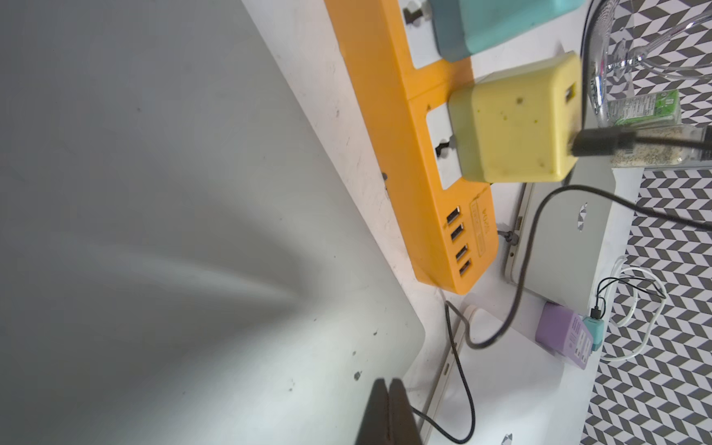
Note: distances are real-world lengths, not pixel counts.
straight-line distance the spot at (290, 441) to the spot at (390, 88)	6.2 inches.
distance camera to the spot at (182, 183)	3.5 inches.
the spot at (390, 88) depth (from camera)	4.5 inches.
